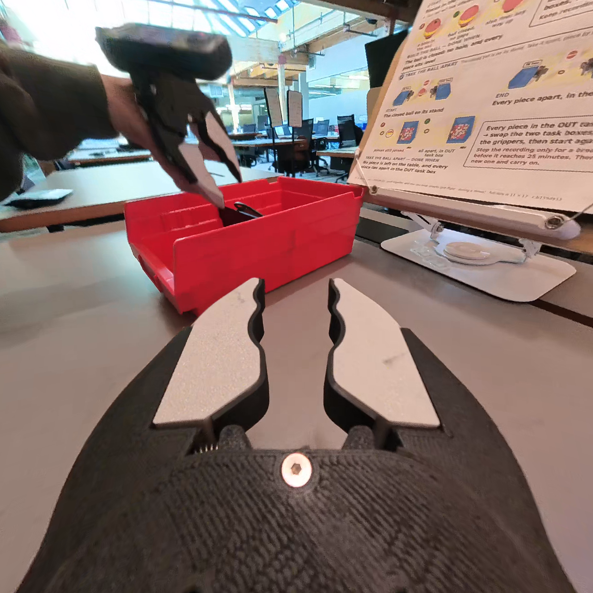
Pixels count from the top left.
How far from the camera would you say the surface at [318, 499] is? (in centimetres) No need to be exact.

From the viewpoint of this photo, the surface at [318, 499] is 5 cm away.

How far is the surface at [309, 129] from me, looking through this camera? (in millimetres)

Measured from the camera, the surface at [309, 129] is 3603 mm away.

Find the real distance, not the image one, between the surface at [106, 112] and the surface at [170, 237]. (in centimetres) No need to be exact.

Measured in 3D, the distance from the surface at [106, 112] to the surface at [170, 237] is 16 cm.

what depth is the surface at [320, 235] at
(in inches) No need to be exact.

The range from the camera to the surface at [320, 235] is 13 in.

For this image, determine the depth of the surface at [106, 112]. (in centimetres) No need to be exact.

The surface at [106, 112] appears at a camera distance of 27 cm.

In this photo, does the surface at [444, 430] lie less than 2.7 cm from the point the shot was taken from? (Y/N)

N

